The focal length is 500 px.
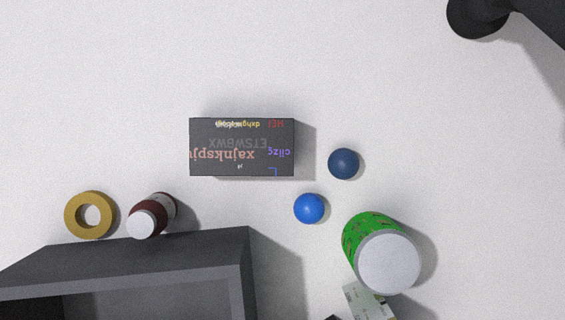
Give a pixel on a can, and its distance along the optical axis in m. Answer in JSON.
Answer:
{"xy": [380, 253], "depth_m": 0.537}

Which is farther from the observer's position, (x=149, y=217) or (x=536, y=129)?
(x=536, y=129)

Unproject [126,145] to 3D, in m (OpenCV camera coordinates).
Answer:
(-0.197, -0.018, 0.631)

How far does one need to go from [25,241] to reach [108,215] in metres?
0.120

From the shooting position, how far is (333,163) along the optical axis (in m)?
0.604

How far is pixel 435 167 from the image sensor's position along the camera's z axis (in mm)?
641

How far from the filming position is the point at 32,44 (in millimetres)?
618

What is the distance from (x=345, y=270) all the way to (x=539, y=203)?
0.265 m

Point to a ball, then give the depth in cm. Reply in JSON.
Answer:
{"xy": [343, 163], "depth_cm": 59.8}

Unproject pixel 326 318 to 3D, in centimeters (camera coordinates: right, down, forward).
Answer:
(5.7, 20.7, 65.5)

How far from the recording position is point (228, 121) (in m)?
0.557

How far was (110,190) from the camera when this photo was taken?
2.086 ft

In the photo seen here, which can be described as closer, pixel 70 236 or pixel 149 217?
pixel 149 217

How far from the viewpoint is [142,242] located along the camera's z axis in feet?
1.984

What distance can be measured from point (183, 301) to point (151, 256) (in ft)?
0.455

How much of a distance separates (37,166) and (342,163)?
382mm

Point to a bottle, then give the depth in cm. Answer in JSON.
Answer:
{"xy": [151, 215], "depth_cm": 54.3}

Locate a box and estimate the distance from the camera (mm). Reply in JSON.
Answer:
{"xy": [241, 147], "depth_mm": 559}

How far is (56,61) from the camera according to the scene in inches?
24.43

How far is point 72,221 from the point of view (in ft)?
2.031

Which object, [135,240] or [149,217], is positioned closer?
[149,217]
